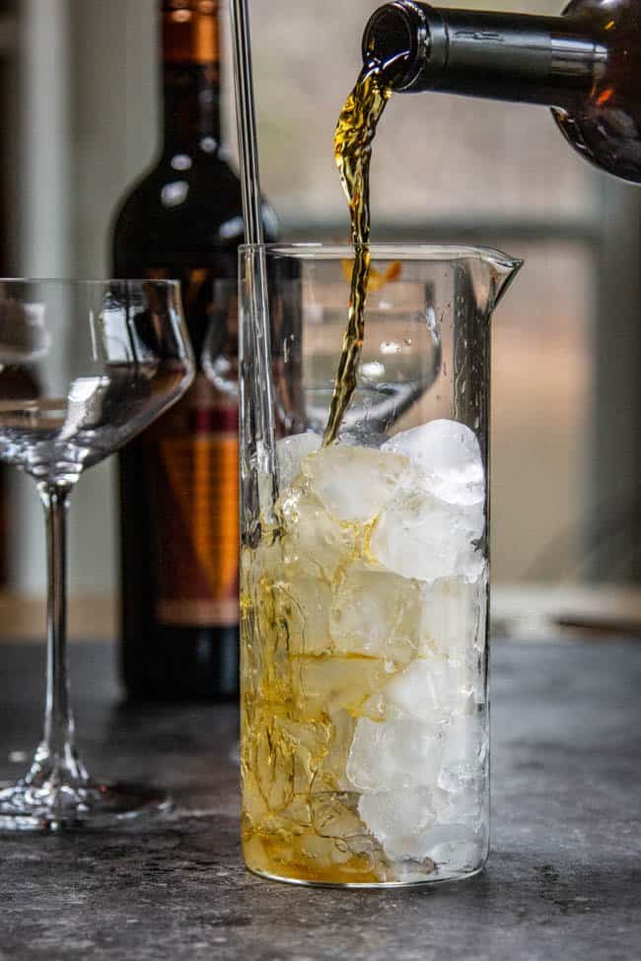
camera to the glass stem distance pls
It's roughly 34.5 inches from the lens.
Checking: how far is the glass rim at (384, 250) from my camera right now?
Estimated at 28.4 inches.
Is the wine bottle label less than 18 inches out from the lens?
no
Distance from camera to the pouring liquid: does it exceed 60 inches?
no
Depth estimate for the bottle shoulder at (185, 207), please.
41.5 inches.
